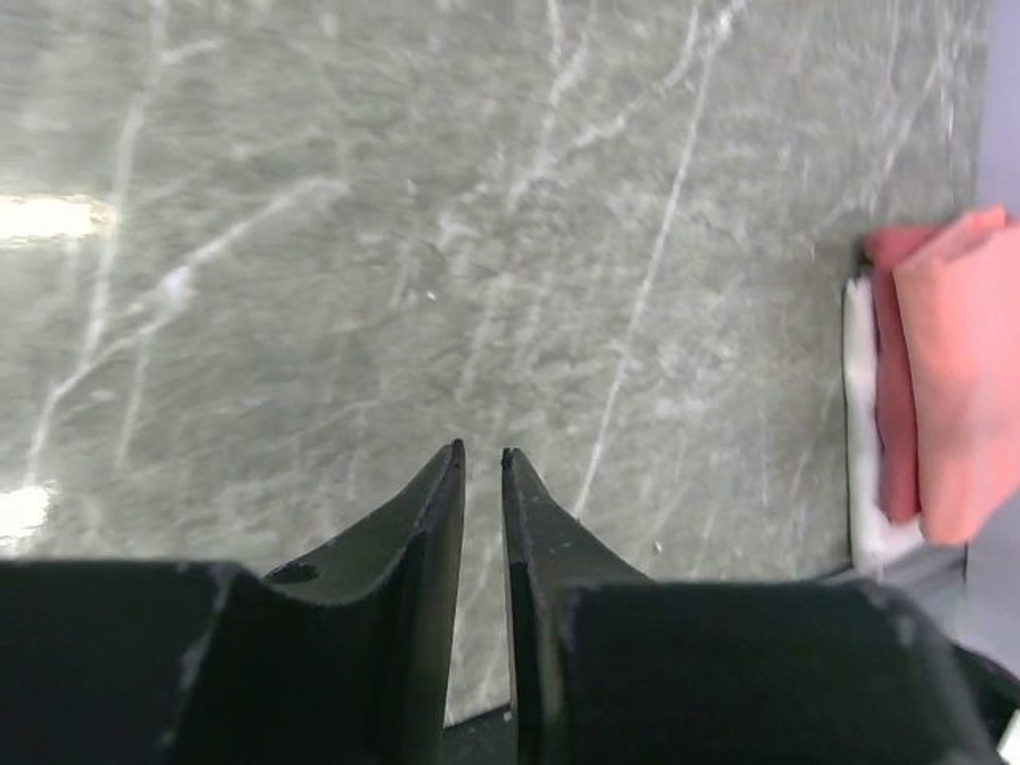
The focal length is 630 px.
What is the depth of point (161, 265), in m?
0.268
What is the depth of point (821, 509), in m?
0.539
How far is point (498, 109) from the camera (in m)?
0.340
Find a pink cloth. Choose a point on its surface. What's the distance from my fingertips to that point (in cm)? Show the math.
Where the fingertips would meet: at (482, 460), depth: about 14.9 cm
Pink cloth: at (958, 287), depth: about 45.9 cm
Ahead = object depth - fingertip depth = 45.9 - 14.9 = 31.0 cm
Right of the fingertips: about 34.1 cm
Down from the fingertips: about -9.1 cm
Straight-line distance = sqrt(ahead^2 + right^2 + down^2) = sqrt(31.0^2 + 34.1^2 + (-9.1)^2) = 47.0 cm
